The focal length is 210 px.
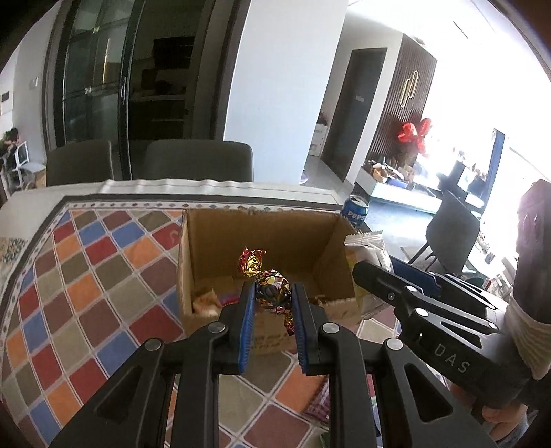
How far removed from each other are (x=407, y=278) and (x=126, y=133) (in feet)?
5.457

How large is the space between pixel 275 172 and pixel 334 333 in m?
1.492

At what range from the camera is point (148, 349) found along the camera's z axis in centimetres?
6.1

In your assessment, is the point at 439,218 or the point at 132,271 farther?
the point at 439,218

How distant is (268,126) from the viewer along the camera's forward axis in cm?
124.7

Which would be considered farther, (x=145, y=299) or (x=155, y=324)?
(x=145, y=299)

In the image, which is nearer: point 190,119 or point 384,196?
point 190,119

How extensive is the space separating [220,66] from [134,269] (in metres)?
1.278

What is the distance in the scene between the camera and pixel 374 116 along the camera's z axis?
6.826ft

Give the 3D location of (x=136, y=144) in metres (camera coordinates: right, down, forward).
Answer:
(-2.099, -1.388, 2.559)

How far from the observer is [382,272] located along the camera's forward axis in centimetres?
12.1

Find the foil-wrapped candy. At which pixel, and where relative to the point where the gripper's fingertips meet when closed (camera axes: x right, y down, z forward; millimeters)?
[267,284], offset (-3, -6, -10)

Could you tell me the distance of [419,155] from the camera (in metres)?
2.264

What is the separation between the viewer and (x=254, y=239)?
0.304 meters

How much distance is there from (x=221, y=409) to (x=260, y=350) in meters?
0.102

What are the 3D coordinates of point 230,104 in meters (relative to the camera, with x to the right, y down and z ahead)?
(-0.258, -0.786, 1.095)

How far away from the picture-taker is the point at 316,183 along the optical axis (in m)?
2.624

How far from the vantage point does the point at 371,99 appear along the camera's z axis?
86.48 inches
